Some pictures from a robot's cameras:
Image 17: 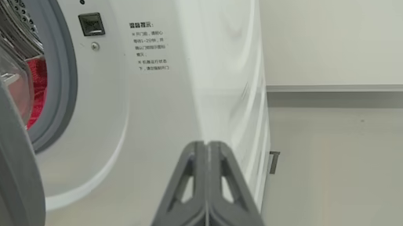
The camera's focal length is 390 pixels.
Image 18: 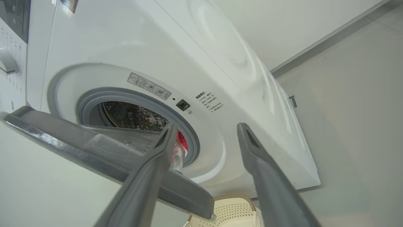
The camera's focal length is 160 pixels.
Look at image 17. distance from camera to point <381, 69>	925 mm
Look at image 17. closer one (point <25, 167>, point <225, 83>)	point <25, 167>
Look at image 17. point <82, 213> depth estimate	485 mm
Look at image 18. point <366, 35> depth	618 mm
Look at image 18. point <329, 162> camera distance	458 mm
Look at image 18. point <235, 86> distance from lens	285 mm
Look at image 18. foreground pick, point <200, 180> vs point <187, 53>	point <187, 53>
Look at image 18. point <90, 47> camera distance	235 mm
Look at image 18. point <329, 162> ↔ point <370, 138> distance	124 mm
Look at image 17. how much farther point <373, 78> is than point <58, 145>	482 mm
